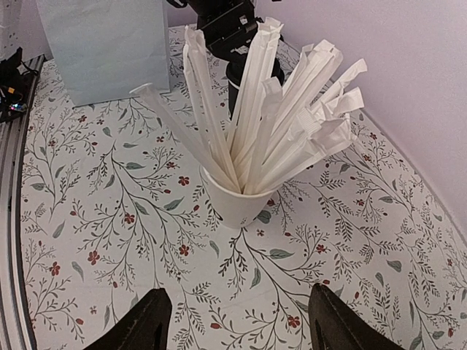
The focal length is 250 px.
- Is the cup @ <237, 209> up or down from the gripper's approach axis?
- Down
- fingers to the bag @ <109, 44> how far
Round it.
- About 43 centimetres
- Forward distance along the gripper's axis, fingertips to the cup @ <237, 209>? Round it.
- About 16 centimetres
